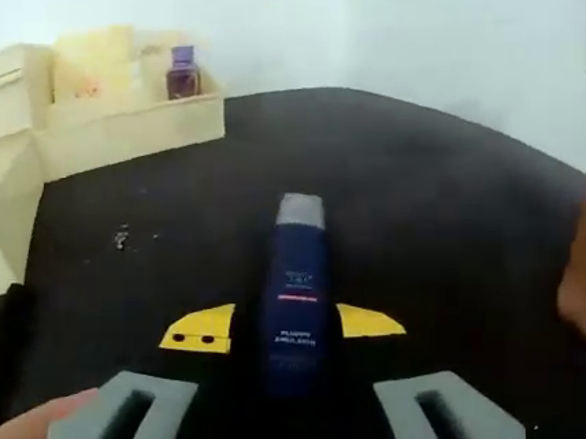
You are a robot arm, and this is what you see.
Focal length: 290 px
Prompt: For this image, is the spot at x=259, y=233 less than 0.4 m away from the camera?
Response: yes

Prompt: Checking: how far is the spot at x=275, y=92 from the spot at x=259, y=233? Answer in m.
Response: about 0.459 m

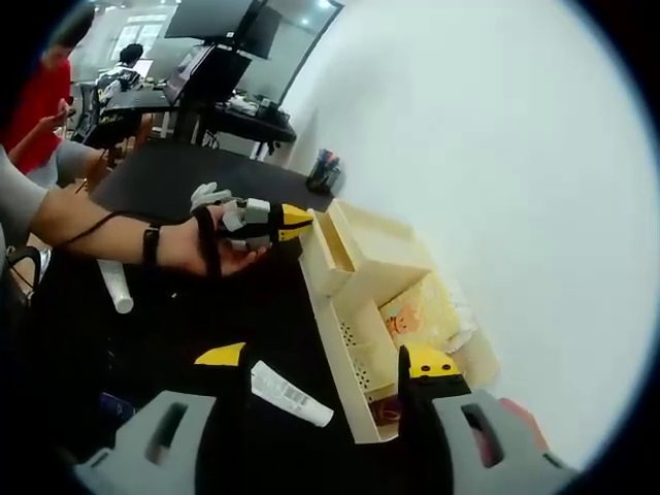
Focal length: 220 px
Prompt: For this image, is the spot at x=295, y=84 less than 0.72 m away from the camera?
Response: no

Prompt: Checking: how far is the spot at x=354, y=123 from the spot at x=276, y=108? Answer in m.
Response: about 0.762 m

